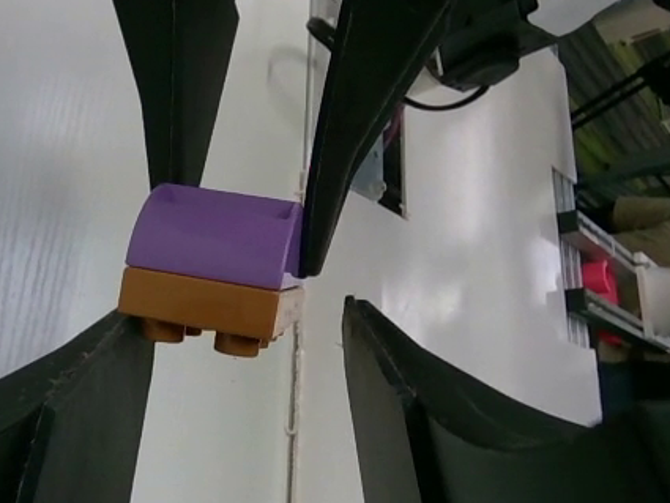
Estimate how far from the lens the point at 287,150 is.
0.437 m.
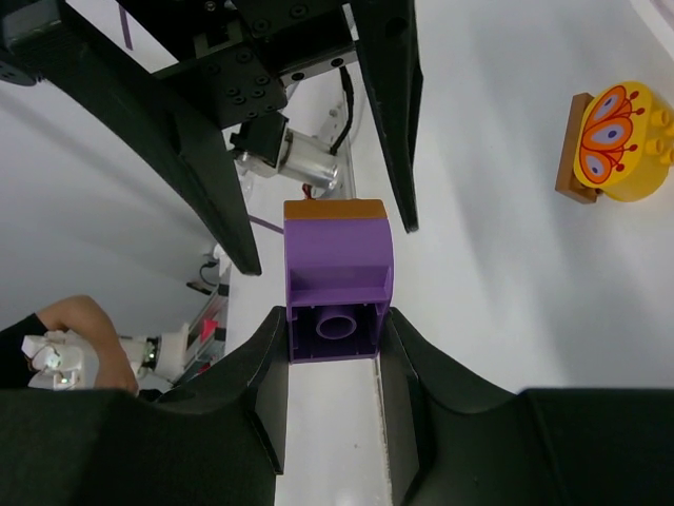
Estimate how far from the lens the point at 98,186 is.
1.174 m.
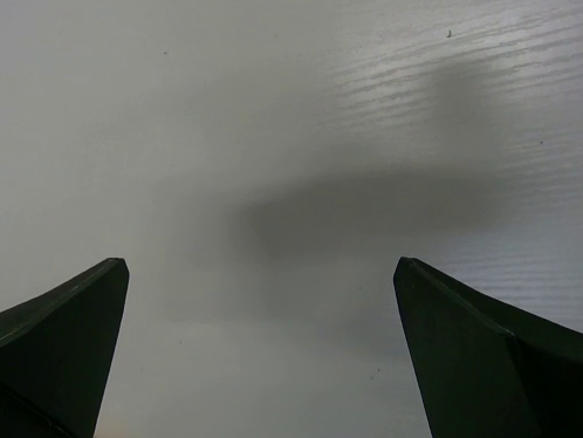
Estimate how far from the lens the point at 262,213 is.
0.228 m.
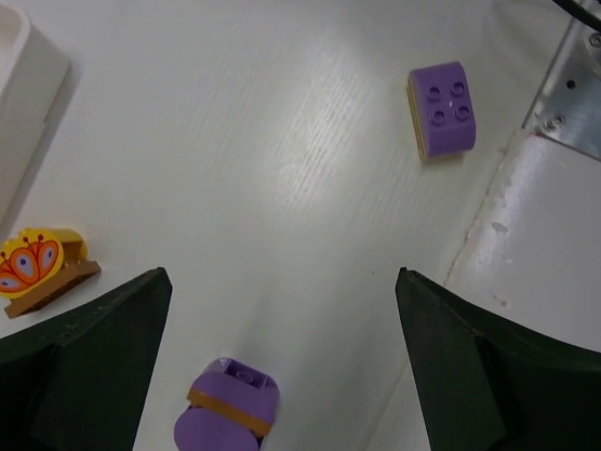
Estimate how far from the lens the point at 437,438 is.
0.108 m.
